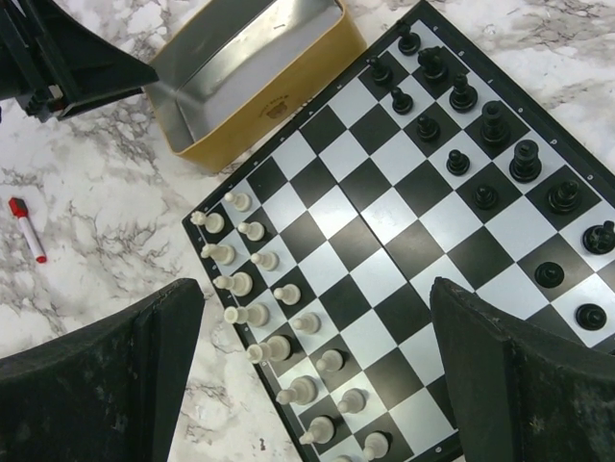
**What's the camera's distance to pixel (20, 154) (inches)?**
~22.5 inches

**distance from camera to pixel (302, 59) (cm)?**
~32.9 centimetres

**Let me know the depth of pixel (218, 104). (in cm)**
~42.4 centimetres

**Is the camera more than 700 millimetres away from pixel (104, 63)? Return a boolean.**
False

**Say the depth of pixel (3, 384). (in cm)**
~6.2 centimetres

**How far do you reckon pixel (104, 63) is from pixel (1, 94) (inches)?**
~3.1 inches

